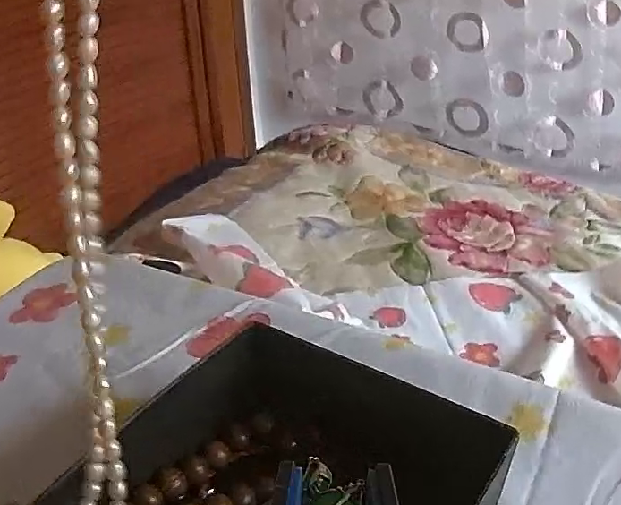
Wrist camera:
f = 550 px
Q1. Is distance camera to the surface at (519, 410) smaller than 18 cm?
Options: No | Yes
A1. No

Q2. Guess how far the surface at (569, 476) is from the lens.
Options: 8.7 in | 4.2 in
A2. 8.7 in

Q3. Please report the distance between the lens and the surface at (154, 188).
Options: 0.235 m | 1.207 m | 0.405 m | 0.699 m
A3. 1.207 m

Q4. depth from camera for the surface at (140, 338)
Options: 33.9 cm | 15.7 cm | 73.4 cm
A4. 33.9 cm

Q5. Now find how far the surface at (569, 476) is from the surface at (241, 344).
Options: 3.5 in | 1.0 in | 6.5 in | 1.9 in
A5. 6.5 in

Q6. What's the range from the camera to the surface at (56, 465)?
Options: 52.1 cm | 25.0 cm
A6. 25.0 cm

